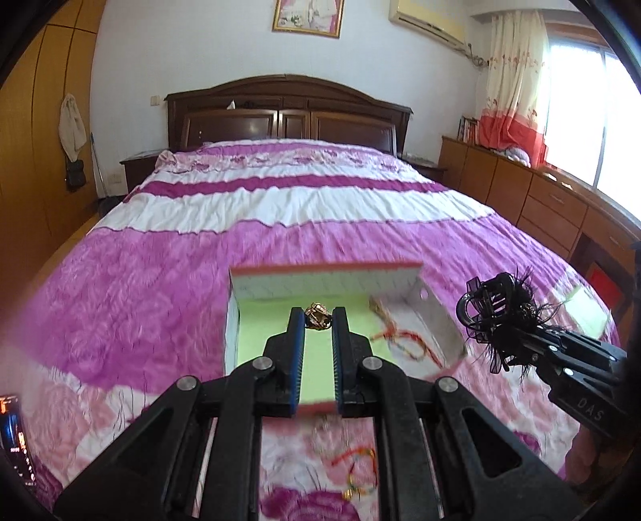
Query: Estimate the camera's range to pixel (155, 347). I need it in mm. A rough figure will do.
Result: Estimated at 252 mm.
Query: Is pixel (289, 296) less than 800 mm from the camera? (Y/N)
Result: Y
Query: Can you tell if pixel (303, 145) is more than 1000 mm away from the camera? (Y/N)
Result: Y
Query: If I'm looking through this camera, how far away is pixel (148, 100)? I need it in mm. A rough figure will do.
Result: 1347 mm, roughly.
